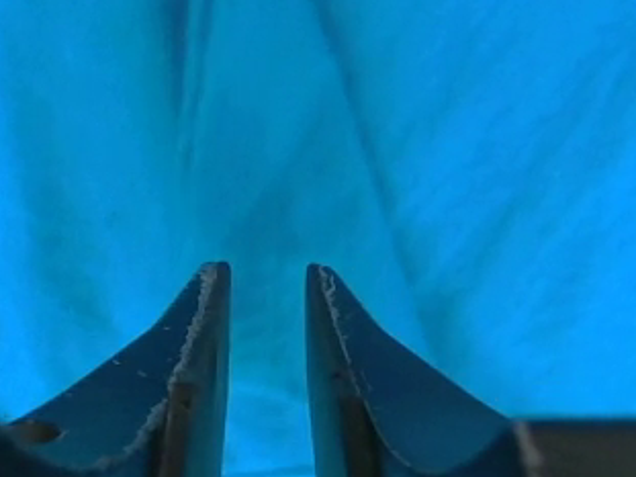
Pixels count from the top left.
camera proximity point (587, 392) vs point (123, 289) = Point (123, 289).
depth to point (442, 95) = 6 in.
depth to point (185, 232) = 6 in.
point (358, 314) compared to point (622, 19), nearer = Point (358, 314).
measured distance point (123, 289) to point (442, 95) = 3 in.
